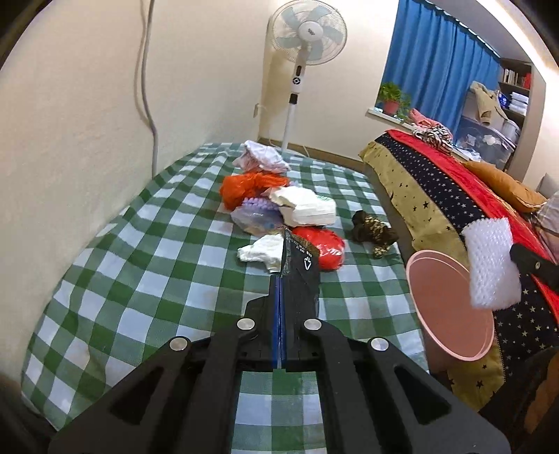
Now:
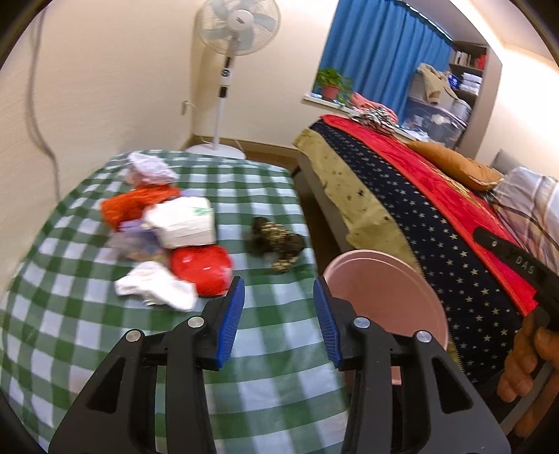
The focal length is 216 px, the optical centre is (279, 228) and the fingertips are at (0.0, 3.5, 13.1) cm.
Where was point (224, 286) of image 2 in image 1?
[339, 262]
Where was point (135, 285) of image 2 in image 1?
[263, 252]
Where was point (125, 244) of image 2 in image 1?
[247, 218]
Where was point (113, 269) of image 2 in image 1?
[230, 239]
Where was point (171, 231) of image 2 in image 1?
[300, 209]
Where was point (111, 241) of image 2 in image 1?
[233, 213]
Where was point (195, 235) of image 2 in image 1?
[320, 216]
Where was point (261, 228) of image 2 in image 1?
[365, 220]
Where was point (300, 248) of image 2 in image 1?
[395, 239]
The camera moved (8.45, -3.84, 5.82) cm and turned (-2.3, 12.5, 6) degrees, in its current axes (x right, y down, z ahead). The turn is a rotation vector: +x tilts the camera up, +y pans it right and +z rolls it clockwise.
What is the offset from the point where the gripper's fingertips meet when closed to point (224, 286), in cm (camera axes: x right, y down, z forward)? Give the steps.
Match in image 1: (339, 262)
Lens distortion: too large to triangulate
Estimated depth: about 23.6 cm
Right of the camera: about -6.3 cm
Down from the camera: about 6.8 cm
From the fingertips = (right, down, depth) - fingertips = (-6.3, 6.8, 23.6) - (0.0, 3.5, 13.1) = (-6.3, 3.3, 10.5) cm
Is that point where the fingertips would close? no
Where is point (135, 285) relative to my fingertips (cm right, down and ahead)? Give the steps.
Match in image 1: (263, 252)
Lens distortion: too large to triangulate
Estimated depth: about 19.4 cm
Right of the camera: about -15.9 cm
Down from the camera: about 6.4 cm
From the fingertips = (right, down, depth) - fingertips = (-15.9, 6.4, 19.4) - (0.0, 3.5, 13.1) = (-15.9, 2.9, 6.3) cm
Is that point where the fingertips would close? no
